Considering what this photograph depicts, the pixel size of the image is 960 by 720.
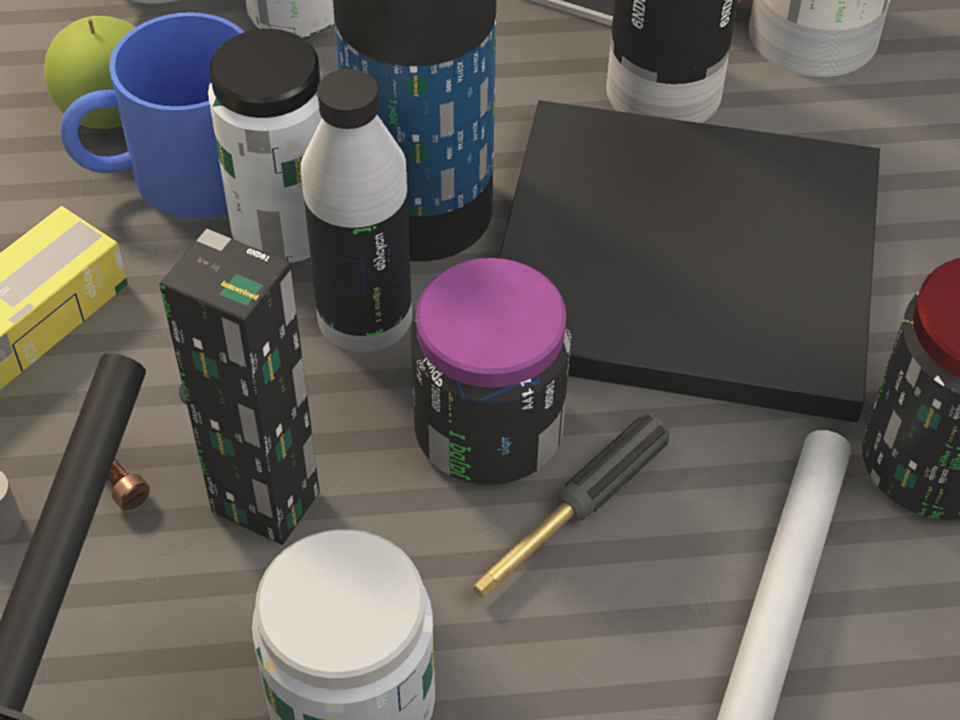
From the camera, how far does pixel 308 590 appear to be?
2.351 feet

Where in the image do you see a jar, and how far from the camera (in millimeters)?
(344, 631), 704 millimeters

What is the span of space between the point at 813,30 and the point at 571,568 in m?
0.416

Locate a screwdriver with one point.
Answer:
(587, 491)

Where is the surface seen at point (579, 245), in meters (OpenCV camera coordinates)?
(0.059, -0.068, 0.951)

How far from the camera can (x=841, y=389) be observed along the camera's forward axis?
888 mm

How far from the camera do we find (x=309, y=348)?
3.047ft

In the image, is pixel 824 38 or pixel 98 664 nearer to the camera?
pixel 98 664

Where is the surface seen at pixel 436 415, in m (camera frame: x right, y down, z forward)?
(-0.022, 0.029, 0.833)

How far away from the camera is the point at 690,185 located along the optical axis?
3.222 feet

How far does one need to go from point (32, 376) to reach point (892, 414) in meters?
0.474

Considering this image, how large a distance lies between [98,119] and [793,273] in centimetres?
43.7

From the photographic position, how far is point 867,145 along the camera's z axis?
1.033m

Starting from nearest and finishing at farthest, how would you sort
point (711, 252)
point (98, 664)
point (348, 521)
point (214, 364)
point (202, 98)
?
point (214, 364)
point (98, 664)
point (348, 521)
point (711, 252)
point (202, 98)

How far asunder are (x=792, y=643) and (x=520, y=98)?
1.401ft

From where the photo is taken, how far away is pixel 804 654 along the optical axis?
811mm

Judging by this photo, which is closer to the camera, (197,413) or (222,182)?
(197,413)

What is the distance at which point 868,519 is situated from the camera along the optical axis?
860 millimetres

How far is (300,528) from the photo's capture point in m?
0.854
